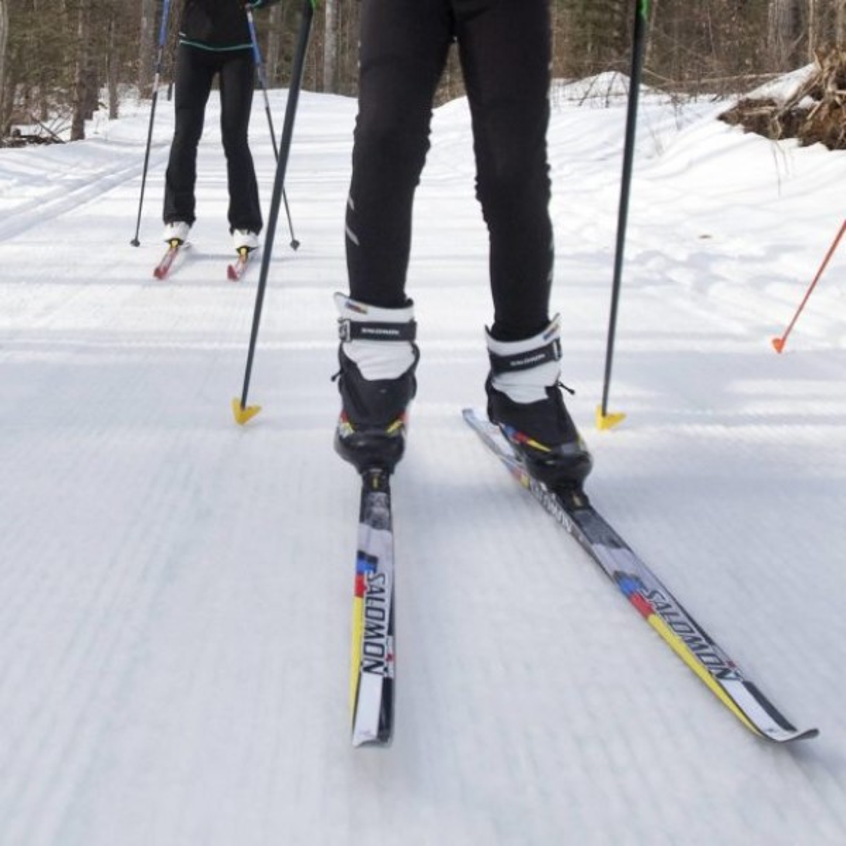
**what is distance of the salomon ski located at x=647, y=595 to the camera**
Close to 241.6 cm.

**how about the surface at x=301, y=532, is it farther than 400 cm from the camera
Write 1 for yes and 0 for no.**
0

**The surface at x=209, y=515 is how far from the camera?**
The camera is 268.0 cm from the surface at x=209, y=515.

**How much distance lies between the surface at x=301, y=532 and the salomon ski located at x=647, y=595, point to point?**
roughly 65.5 cm

